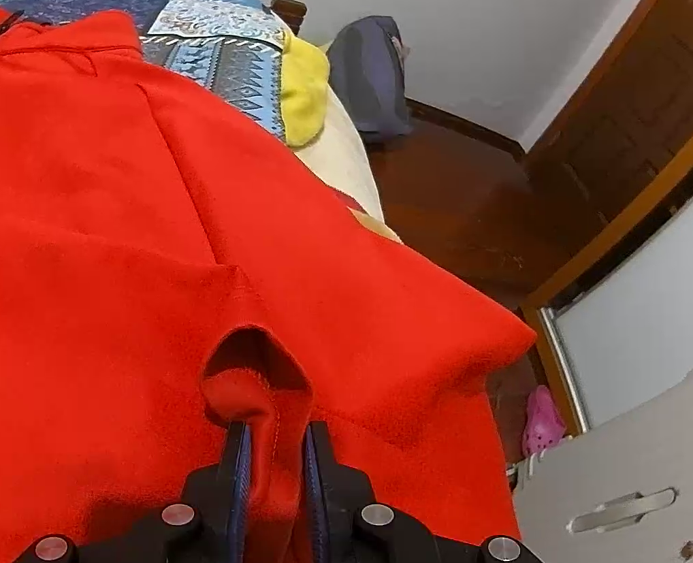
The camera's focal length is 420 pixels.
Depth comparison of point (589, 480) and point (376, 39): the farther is point (376, 39).
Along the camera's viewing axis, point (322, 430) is 104 mm out.
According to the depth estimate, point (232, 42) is 311 mm from the camera.
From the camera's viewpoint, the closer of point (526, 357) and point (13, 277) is point (13, 277).
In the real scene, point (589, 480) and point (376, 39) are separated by 1379 mm, point to point.
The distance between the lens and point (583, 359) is 1000 mm.
